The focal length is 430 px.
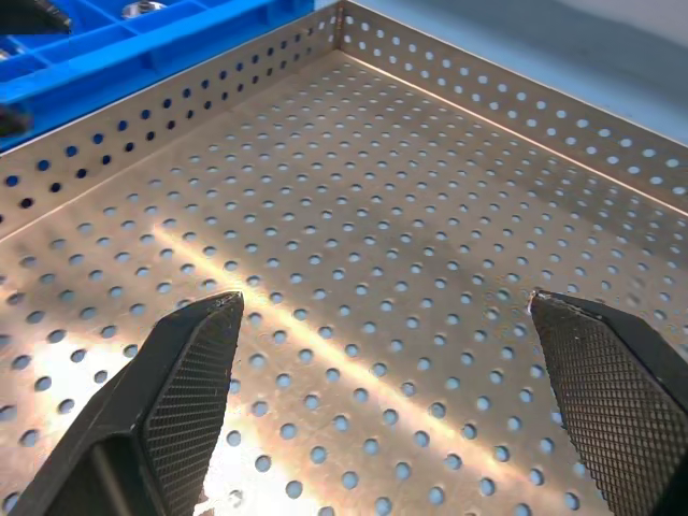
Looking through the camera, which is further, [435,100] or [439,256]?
[435,100]

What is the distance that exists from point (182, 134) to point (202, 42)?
0.062 meters

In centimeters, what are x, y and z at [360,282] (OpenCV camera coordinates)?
(1.1, 1.5, 23.5)

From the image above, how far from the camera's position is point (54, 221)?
0.232 m

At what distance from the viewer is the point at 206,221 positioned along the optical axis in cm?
24.8

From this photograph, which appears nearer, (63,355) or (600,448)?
(600,448)

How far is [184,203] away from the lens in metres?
0.253

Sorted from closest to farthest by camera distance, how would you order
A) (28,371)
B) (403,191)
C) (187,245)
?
(28,371)
(187,245)
(403,191)

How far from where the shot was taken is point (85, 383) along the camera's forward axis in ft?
0.598

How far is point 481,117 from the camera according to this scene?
1.143 ft

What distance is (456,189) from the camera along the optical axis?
0.292 metres

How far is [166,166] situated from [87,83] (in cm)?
6.1

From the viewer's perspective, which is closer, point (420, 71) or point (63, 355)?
point (63, 355)

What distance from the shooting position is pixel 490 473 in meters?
0.184

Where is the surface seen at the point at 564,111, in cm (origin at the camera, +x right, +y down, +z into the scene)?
(16.5, -10.6, 31.2)

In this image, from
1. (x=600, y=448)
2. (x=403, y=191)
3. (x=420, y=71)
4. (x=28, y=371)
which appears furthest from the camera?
(x=420, y=71)

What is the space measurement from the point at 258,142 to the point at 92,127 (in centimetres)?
10.2

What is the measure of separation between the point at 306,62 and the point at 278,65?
0.037 meters

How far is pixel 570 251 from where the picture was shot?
0.884 feet

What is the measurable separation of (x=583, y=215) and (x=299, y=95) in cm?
22.8

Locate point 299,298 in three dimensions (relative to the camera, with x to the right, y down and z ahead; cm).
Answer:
(-2.2, 2.3, 22.5)

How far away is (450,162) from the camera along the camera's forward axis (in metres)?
0.308

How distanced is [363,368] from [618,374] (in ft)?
0.470
